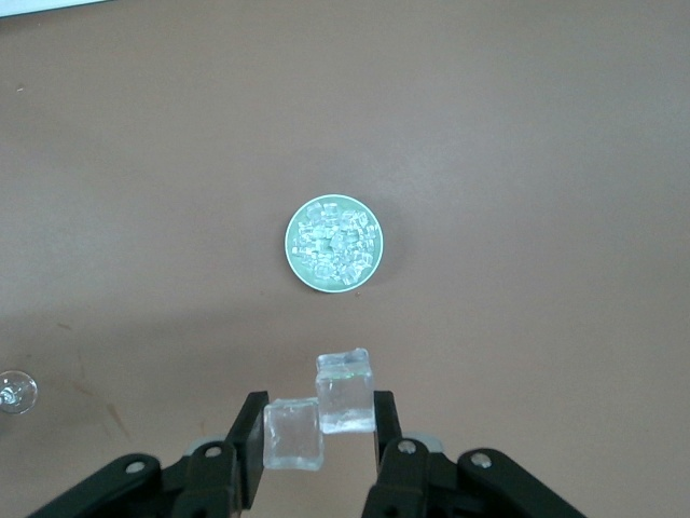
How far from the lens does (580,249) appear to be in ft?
2.062

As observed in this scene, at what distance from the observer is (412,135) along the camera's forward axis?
0.615 m

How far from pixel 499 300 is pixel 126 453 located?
2.061ft

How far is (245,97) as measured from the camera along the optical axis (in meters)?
0.610

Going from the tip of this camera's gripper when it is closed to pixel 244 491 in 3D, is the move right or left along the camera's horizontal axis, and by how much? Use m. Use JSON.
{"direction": "left", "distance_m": 0.020}

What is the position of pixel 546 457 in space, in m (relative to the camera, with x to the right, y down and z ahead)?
(0.314, 0.310, 0.654)

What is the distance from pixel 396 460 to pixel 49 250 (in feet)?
2.287

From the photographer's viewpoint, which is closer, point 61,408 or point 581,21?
point 581,21

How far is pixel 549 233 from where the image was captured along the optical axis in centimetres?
62.7

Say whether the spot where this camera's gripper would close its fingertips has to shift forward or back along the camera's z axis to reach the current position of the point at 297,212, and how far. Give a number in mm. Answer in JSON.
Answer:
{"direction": "forward", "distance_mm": 417}

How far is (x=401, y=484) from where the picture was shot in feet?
0.318

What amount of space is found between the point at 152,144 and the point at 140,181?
0.192 feet

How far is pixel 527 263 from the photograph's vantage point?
63.0 cm

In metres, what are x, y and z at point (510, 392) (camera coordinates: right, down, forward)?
(0.253, 0.204, 0.645)

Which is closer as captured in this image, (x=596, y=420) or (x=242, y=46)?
(x=242, y=46)

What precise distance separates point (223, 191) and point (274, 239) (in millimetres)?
103

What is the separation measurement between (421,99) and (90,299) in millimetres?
581

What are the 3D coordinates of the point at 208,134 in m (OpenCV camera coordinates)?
(-0.205, -0.186, 0.613)

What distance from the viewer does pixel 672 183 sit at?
2.039 ft

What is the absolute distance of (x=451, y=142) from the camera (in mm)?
616

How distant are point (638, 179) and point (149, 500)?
2.406 ft

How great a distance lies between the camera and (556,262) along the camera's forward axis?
24.80 inches

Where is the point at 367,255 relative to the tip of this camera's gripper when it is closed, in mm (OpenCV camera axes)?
(39, -68, 429)

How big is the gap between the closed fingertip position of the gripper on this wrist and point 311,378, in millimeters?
494

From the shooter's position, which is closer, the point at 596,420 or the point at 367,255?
the point at 367,255
